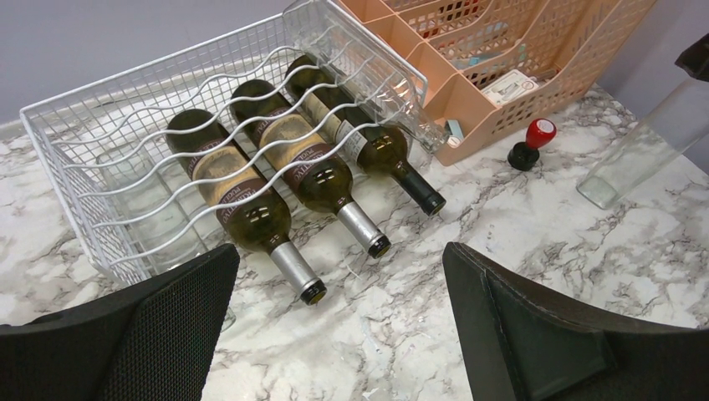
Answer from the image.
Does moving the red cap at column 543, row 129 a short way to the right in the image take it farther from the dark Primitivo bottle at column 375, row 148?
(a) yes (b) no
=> (a)
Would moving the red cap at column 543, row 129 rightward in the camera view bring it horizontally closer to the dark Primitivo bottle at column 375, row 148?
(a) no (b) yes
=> (a)
